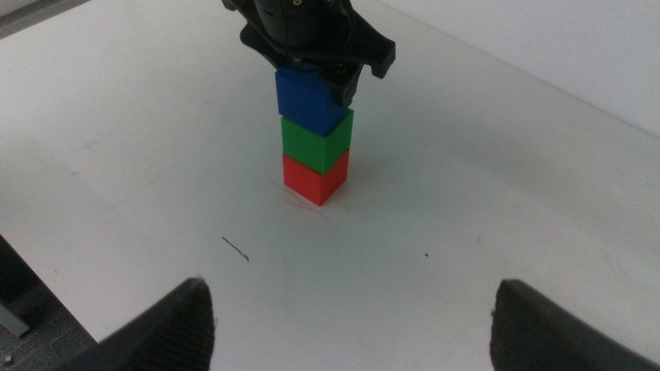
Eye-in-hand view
- The blue cube at (307, 106) less wide than 0.1 m?
- yes
- So how far away from us is the blue cube at (307, 106) in this picture (m)?
- 0.389 m
- Depth of the green cube at (315, 149) from the viewer (m)?
- 0.431 m
